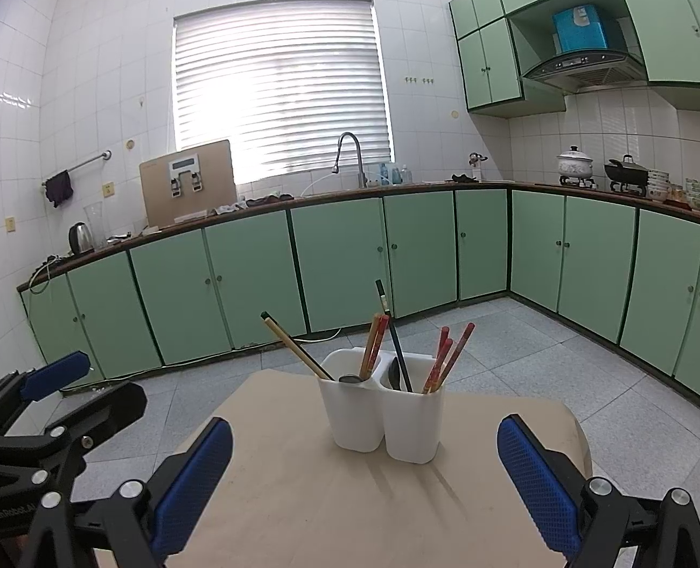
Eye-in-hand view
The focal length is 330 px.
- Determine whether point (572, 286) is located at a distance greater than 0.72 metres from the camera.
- yes
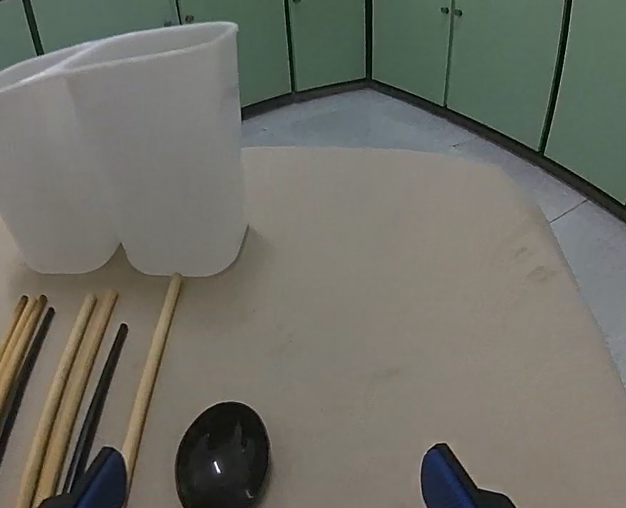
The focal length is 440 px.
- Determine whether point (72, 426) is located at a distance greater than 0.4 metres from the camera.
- no
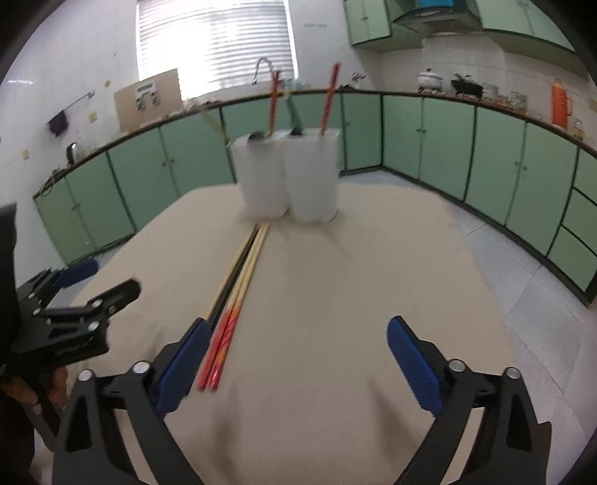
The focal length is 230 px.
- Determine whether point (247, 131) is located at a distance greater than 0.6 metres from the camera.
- yes
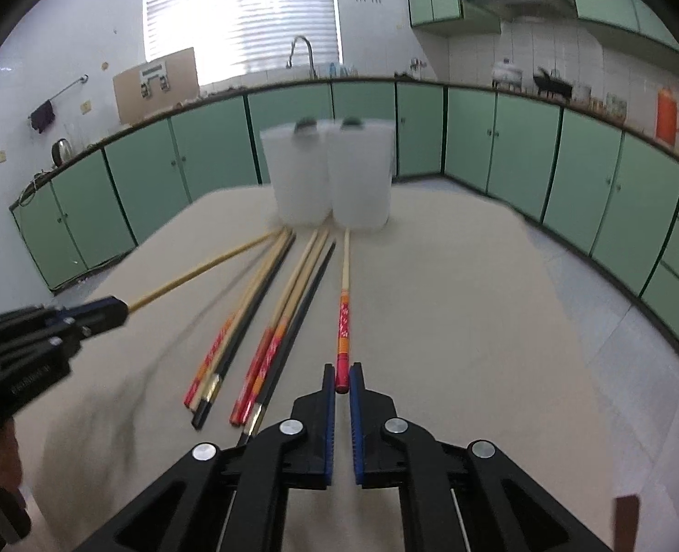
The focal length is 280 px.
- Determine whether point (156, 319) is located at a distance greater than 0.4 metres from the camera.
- no
